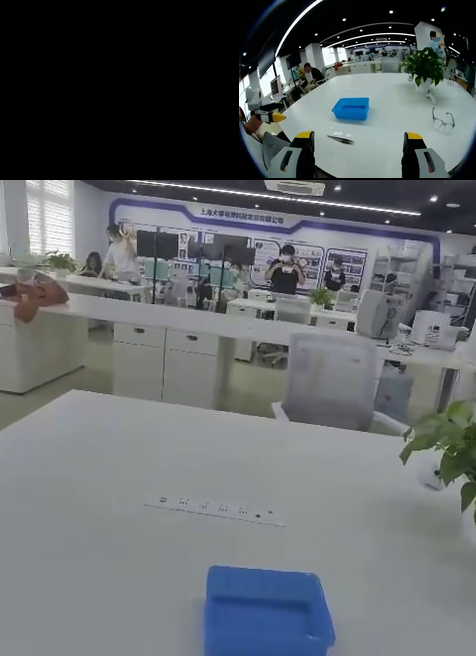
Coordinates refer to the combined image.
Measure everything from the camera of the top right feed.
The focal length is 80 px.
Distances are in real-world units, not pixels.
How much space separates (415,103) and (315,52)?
179.54 inches

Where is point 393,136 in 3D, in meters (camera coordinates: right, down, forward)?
(0.130, 0.154, 0.239)

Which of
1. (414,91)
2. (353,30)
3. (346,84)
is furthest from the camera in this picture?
(353,30)

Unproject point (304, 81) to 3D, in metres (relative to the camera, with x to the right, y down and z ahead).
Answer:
(-1.688, -0.417, 1.973)

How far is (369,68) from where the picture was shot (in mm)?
2656

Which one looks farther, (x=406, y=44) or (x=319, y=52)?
(x=406, y=44)

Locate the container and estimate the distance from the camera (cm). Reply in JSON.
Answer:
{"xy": [351, 108], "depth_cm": 43.4}

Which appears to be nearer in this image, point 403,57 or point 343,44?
point 403,57

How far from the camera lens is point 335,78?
118.3 cm

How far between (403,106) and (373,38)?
608.0cm

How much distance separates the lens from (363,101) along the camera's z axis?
1.382ft

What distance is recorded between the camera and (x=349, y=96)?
0.566m

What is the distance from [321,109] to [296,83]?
2181 mm

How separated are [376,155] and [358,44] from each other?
254.92 inches

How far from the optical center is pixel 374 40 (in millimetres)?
4771

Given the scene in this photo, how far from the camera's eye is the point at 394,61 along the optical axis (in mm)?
1469

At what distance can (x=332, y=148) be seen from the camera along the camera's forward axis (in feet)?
0.743

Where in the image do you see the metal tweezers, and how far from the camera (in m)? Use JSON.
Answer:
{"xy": [341, 139], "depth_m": 0.264}

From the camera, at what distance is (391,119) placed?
31.8 centimetres
